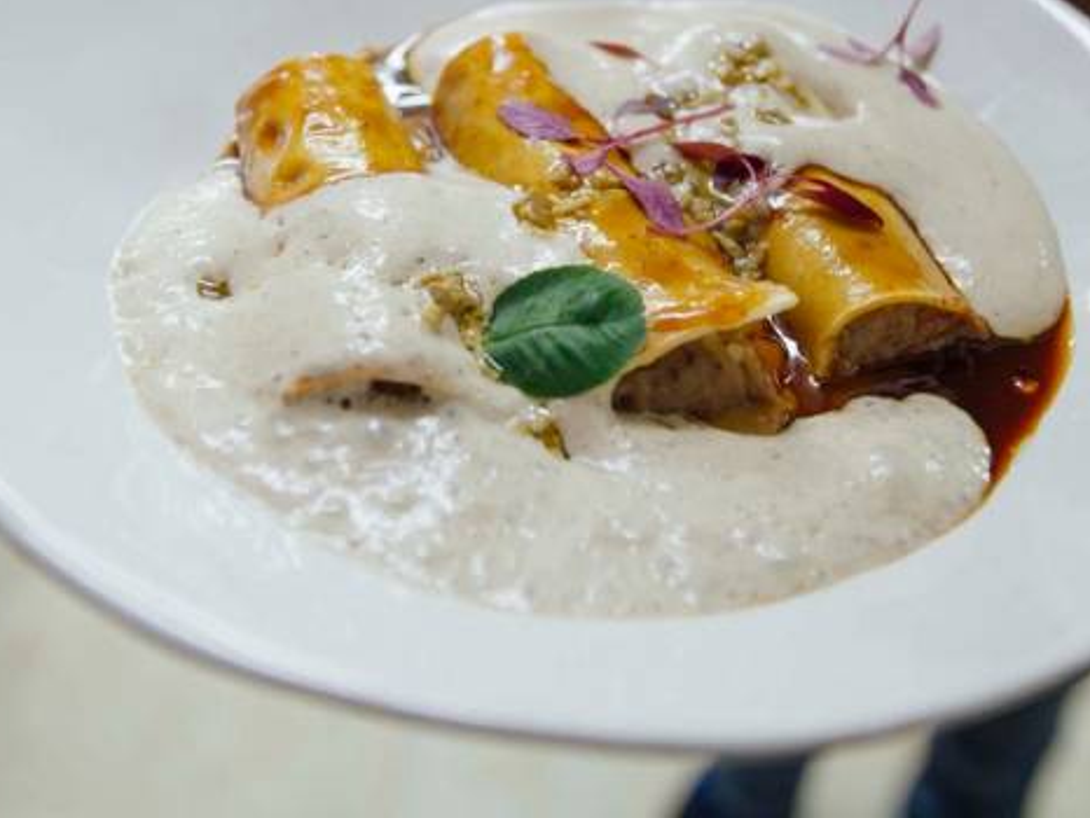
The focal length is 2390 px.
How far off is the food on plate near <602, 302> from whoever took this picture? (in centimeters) Roughly 46.8 cm
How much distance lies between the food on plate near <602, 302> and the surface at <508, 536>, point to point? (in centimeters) Roughly 5.4 cm
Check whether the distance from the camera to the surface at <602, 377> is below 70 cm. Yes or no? Yes
